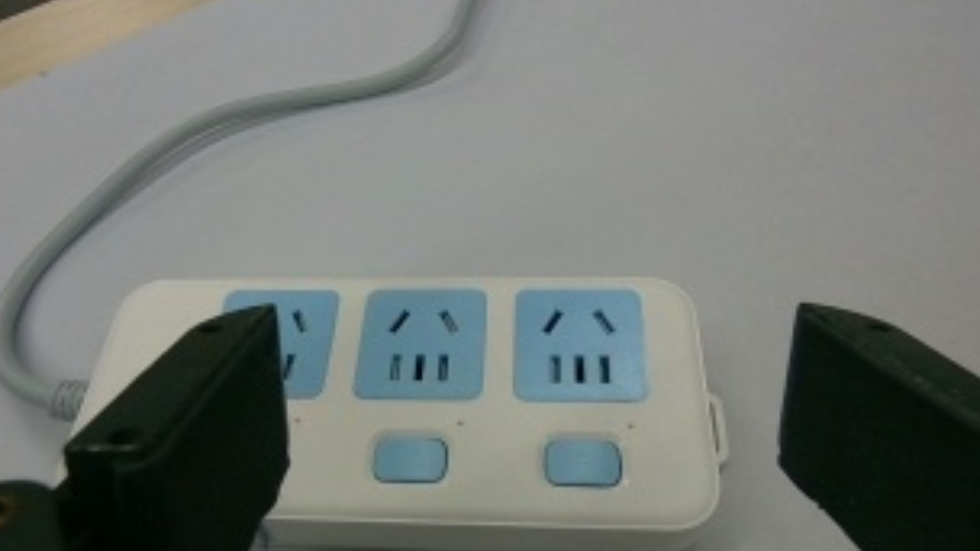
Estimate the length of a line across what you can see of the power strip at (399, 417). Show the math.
Physical span: about 7.2 cm
Edges: (399, 278), (399, 546)
Span in pixels = 546 - 278 = 268 px
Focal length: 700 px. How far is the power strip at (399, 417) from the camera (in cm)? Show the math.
Distance from the camera = focal length * physical span / span in pixels = 700 * 7.2 / 268 = 18.8 cm
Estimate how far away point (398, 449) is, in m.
0.17
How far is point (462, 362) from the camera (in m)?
0.18
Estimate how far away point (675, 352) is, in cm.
18.3
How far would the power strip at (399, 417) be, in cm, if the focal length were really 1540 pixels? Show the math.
Distance from the camera = focal length * physical span / span in pixels = 1540 * 7.2 / 268 = 41.4 cm
